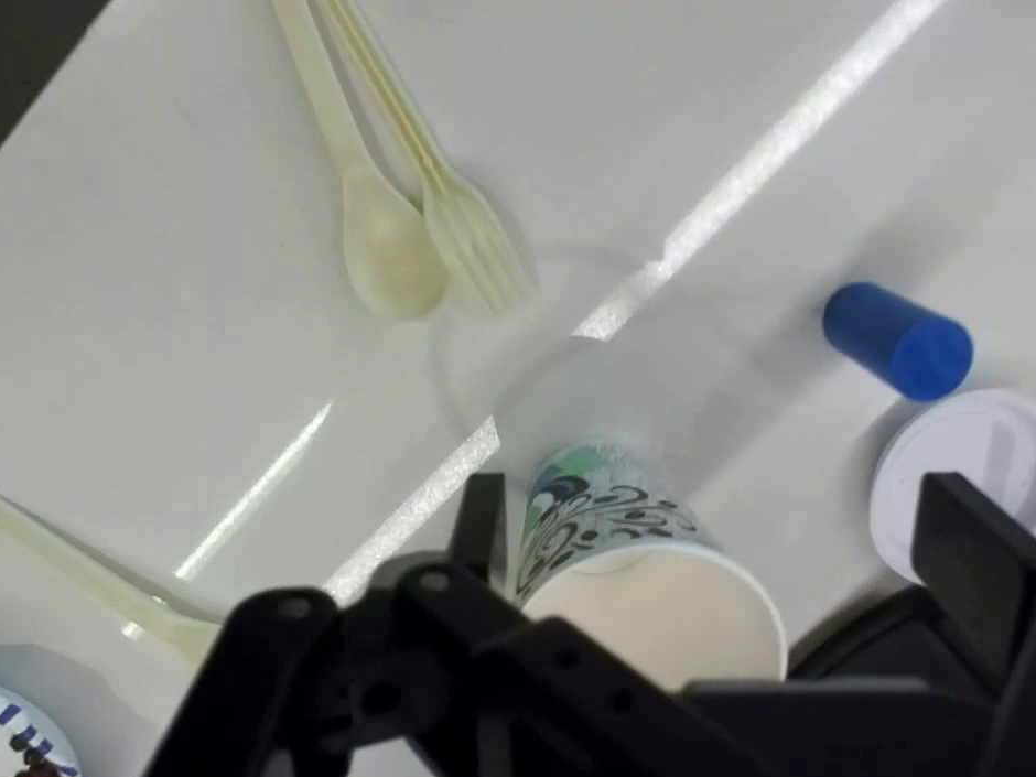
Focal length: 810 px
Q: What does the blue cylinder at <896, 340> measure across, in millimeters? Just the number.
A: 29
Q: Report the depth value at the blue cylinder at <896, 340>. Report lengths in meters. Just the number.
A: 0.275
